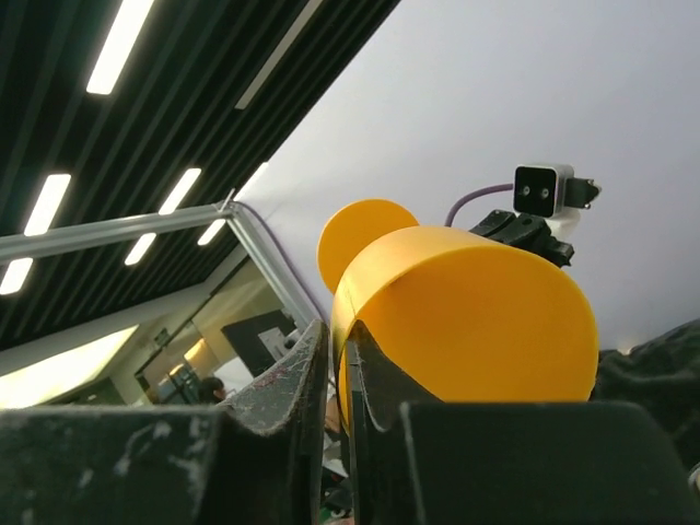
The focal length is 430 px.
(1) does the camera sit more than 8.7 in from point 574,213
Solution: Yes
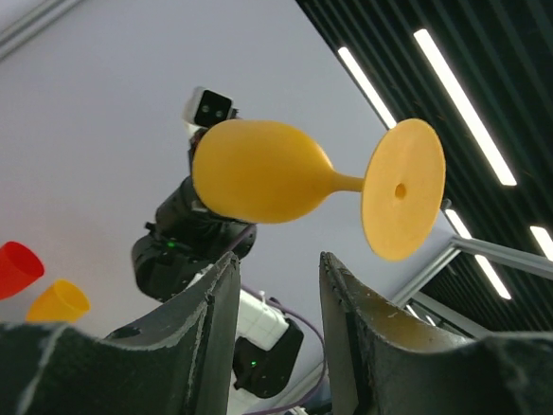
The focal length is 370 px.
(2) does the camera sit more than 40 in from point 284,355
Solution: No
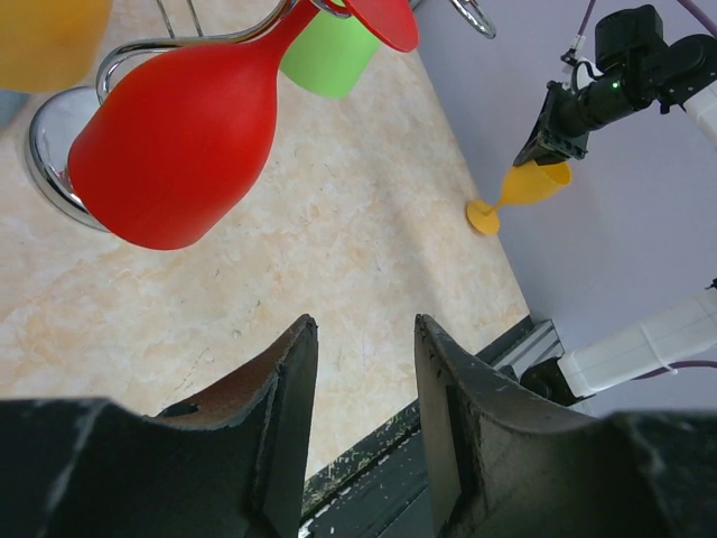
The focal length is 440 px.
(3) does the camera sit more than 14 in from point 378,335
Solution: Yes
